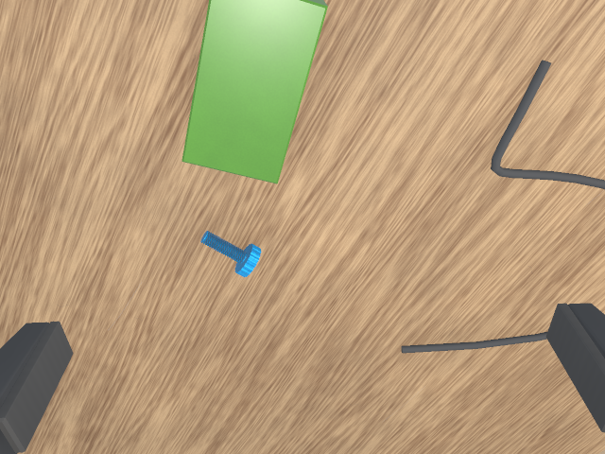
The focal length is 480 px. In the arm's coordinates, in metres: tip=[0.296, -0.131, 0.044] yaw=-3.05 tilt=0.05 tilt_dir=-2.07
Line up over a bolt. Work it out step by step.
Bolt: pixel (234, 252)
Spot straight below the gripper: (292, 121)
Gap right in the picture: about -0.036 m
Gap up in the picture: about -0.081 m
Picture right, in the arm's axes = (cos(yaw), sin(yaw)) = (cos(-3.05), sin(-3.05)) = (-0.996, -0.091)
Picture up, in the arm's axes = (-sin(yaw), cos(yaw)) = (0.091, -0.996)
Move = gap right * picture right + gap up * picture up = -0.036 * (-0.996, -0.091) + (-0.081) * (0.091, -0.996) = (0.028, 0.084) m
Target = tip + move = (0.296, -0.131) + (0.028, 0.084) = (0.324, -0.047) m
Distance to move = sqrt(0.028^2 + 0.084^2) = 0.089 m
Lined up to begin with (within 0.02 m)? 0.089 >= 0.02, so no
